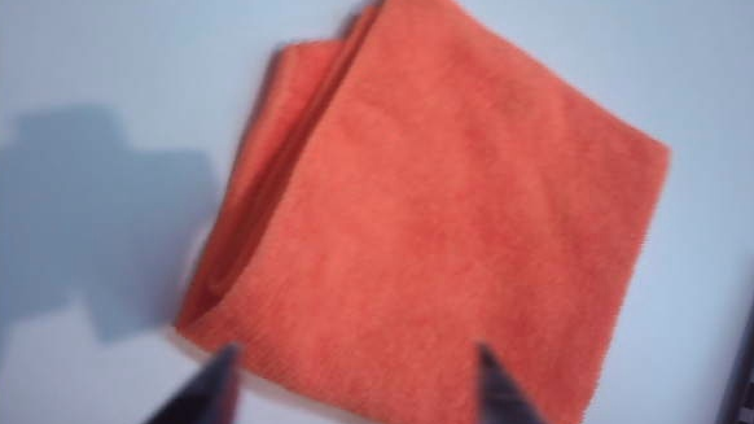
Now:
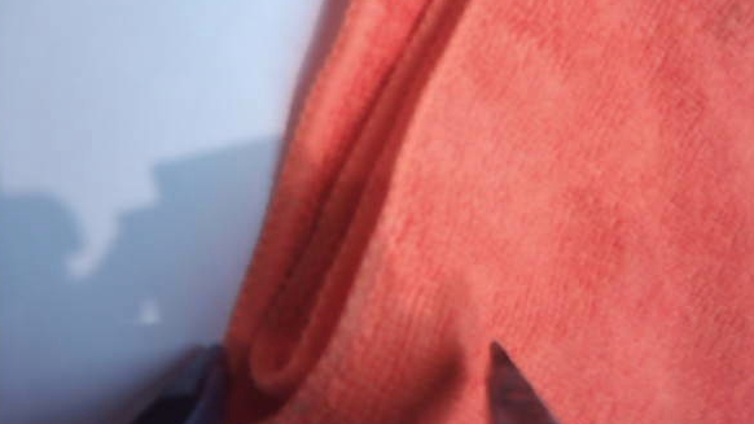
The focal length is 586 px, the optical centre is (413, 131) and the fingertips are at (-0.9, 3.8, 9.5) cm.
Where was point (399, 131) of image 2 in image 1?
[297, 156]
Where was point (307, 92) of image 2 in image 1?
[247, 137]
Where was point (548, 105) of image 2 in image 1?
[391, 148]
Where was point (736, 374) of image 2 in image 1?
[528, 327]
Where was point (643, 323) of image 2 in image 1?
[458, 286]
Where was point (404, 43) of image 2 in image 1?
[303, 111]
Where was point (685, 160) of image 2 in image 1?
[486, 185]
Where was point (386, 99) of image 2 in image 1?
[291, 140]
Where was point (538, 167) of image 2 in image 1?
[384, 183]
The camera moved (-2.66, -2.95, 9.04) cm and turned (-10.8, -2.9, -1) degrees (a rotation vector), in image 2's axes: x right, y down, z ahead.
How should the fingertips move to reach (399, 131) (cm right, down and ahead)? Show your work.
Same point in image 1: (297, 156)
Lens distortion: small
Without the rotation = (297, 156) rotated by (10.8, 2.9, 1) degrees = (327, 43)
Shift in y = 43 - 131 = -88 px
Pixels from centre = 43 - 131 = -88 px
Depth = (focal length × move down - pixels from centre × move ahead) / shift = (586 × (-2.95) - (-88) × 9.04) / (-88) = (-1728.7 - (-795.52)) / (-88) = -933.18 / (-88) = 10.6 cm
Right of the camera = (x - centre x) × depth / focal length = (399 - 413) × 10.6 / 586 = -0.3 cm
Down from the camera = (y - centre y) × depth / focal length = (131 - 131) × 10.6 / 586 = 0.0 cm
From the fingertips = (right, down, depth) - fingertips = (-0.3, 0.0, 10.6) - (-0.9, 3.8, 9.5) = (0.6, -3.8, 1.1) cm
Is that point where the fingertips would close? no
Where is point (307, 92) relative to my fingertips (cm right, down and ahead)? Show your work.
Same point in image 1: (247, 137)
Lens distortion: small
Without the rotation = (247, 137) rotated by (10.8, 2.9, 1) degrees = (277, 23)
Shift in y = 23 - 92 = -69 px
Pixels from centre = 23 - 131 = -108 px
Depth = (focal length × move down - pixels from centre × move ahead) / shift = (586 × (-2.95) - (-108) × 9.04) / (-69) = (-1728.7 - (-976.32)) / (-69) = -752.38 / (-69) = 10.9 cm
Right of the camera = (x - centre x) × depth / focal length = (307 - 413) × 10.9 / 586 = -2.0 cm
Down from the camera = (y - centre y) × depth / focal length = (92 - 131) × 10.9 / 586 = -0.7 cm
From the fingertips = (right, down, depth) - fingertips = (-2.0, -0.7, 10.9) - (-0.9, 3.8, 9.5) = (-1.1, -4.5, 1.4) cm
Is that point where the fingertips would close? no
